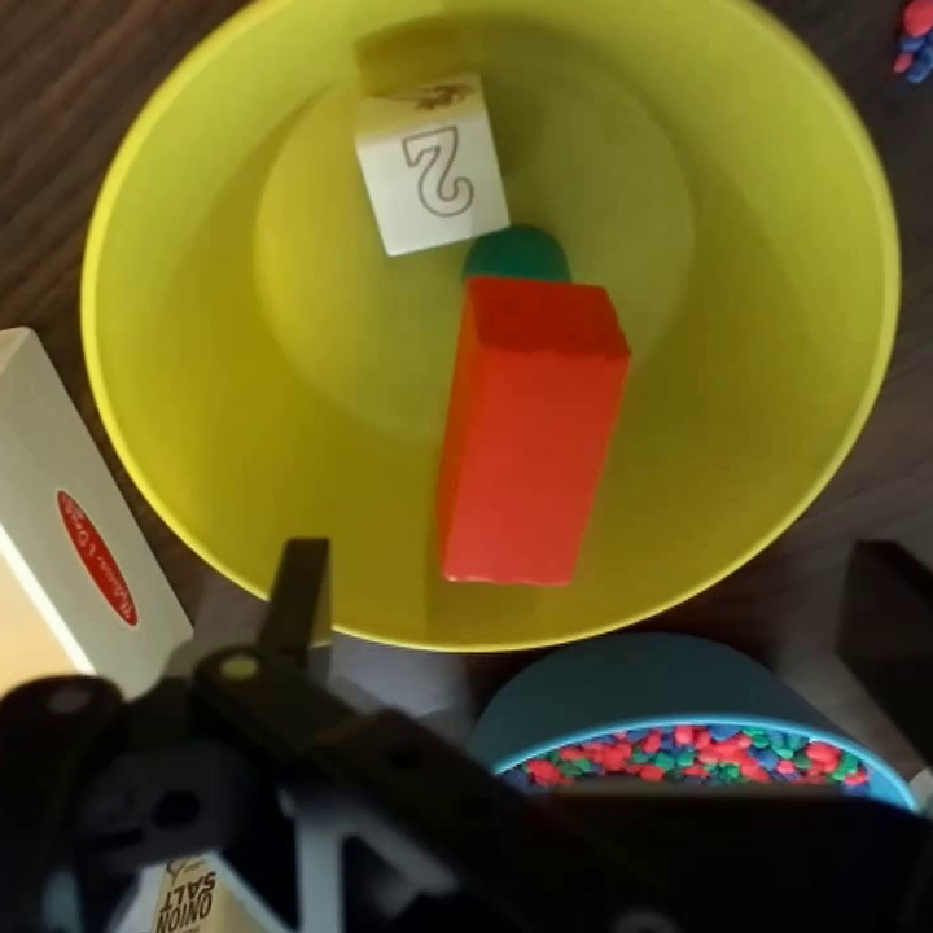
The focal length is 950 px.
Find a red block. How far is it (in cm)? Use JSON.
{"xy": [534, 455], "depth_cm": 18.8}
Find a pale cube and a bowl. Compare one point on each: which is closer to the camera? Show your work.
Pale cube: at (436, 175), depth ≈ 20.8 cm
Bowl: at (774, 390), depth ≈ 23.6 cm
Compare the depths: 20.8 < 23.6
Closer: pale cube
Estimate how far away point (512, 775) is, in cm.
33.4
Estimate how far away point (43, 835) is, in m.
0.087
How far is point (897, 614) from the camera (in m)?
0.142
